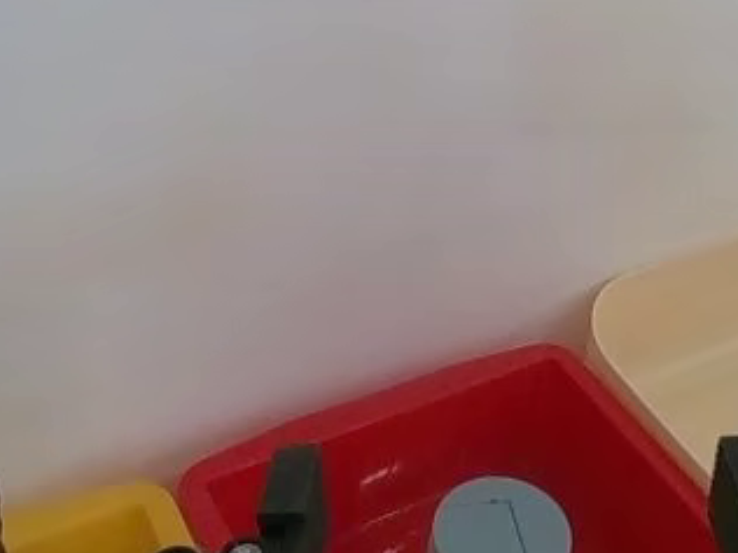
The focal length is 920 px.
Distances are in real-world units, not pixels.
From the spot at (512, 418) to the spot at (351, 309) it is 10.4 cm.
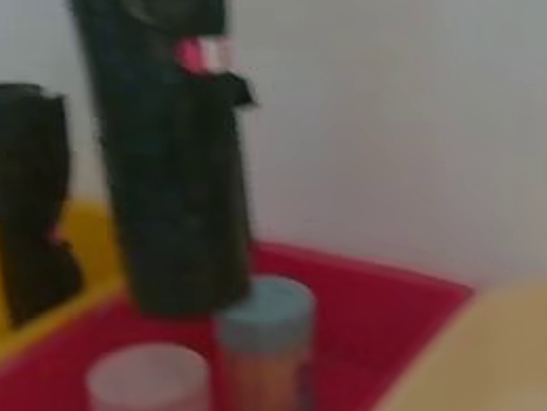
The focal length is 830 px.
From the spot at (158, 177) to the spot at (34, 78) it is 37.7 cm.
